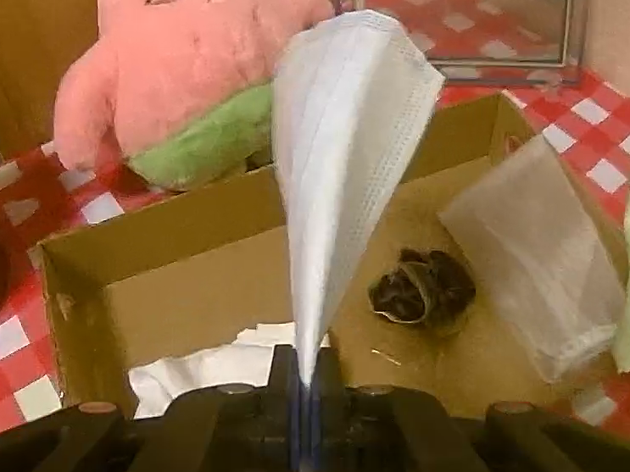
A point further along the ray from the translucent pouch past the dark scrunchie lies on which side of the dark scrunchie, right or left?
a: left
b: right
a
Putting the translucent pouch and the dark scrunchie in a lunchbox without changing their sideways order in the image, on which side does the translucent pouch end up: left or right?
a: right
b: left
a
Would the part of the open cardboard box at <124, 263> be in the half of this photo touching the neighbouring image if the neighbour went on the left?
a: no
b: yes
b
